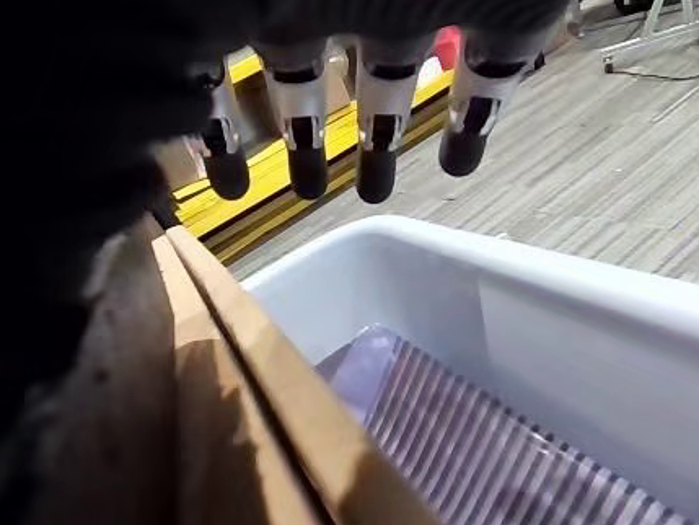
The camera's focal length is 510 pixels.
[request] If I drew a straight line from the surface at (217, 390) to the surface at (504, 144), how long would it be? (Unit: cm) Reply in plain English.
[reply] Looks like 223.7cm.
[request] Depth of the surface at (230, 163) minus depth of the surface at (241, 434)? (Unit: cm) Reply in plain English.
[reply] Just about 6.8cm.
[request] I want to know how far the surface at (677, 434) is from the camera. (Unit: cm) Reply in plain English.
[reply] Close to 23.7cm.
[request] Compare the depth of the surface at (142, 449) and the surface at (217, 390); which is closer to the camera? Reply in plain English.
[reply] The surface at (142, 449).
[request] Can you tell if the surface at (504, 144) is more than 100cm away from the camera?
[reply] Yes
[request] What's the depth to the surface at (380, 470)? (Unit: cm) Reply in plain English.
[reply] 10.2cm.
